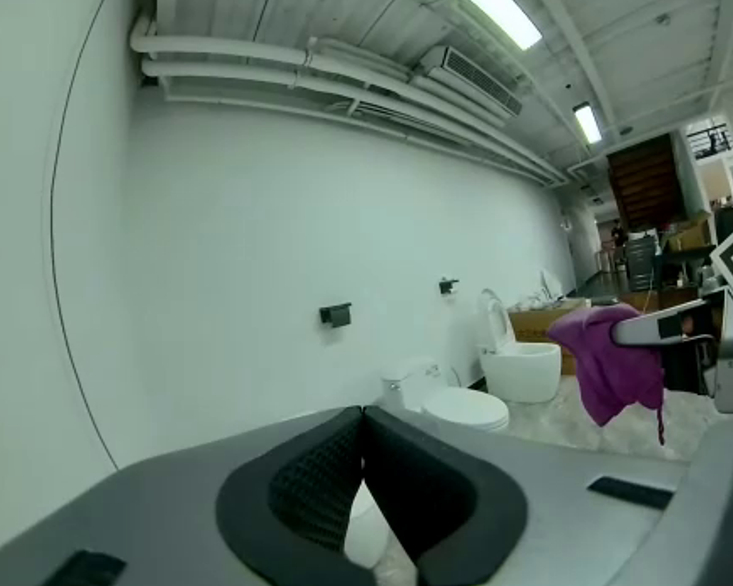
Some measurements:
(1) What's the depth to pixel (537, 191) in metres?
Solution: Close to 4.06 m.
(2) How far back from the lens is pixel (137, 313) in metres?
Solution: That's 1.05 m.
(3) Is pixel (504, 318) nearer than 0.99 m to the camera or not?
Solution: No
